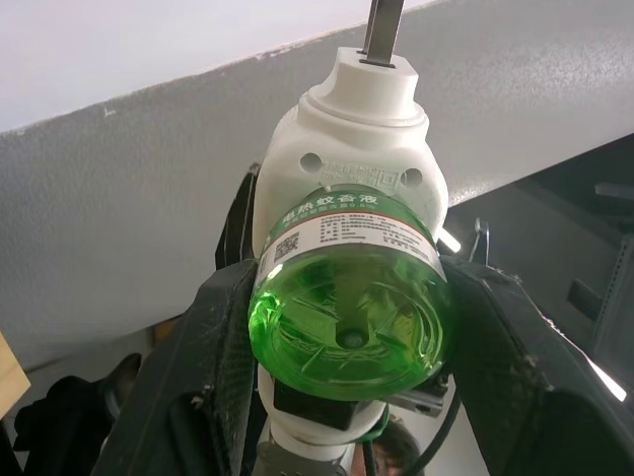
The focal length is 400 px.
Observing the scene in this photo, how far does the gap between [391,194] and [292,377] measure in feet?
0.15

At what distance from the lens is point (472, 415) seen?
0.247 ft

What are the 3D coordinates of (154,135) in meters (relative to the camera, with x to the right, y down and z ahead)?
(-0.263, -0.166, 0.641)

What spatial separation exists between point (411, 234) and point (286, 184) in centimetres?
3.5

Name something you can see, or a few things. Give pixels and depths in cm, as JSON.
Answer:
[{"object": "green liquid bottle", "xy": [348, 320], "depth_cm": 7.9}]

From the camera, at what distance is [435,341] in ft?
0.26

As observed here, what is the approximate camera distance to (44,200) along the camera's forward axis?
0.64 m

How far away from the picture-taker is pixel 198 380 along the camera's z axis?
2.37 inches

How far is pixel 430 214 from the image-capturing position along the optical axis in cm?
9.8

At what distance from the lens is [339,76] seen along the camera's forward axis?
0.09 meters

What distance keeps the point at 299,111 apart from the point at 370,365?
60 mm

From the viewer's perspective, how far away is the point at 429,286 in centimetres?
7.5

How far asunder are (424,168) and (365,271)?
34 mm

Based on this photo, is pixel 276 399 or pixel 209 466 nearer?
pixel 209 466

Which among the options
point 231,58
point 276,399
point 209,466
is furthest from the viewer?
point 231,58

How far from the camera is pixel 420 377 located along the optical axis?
82 millimetres

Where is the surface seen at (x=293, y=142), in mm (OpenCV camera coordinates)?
(-6, -22, 94)

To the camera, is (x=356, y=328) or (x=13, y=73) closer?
(x=356, y=328)
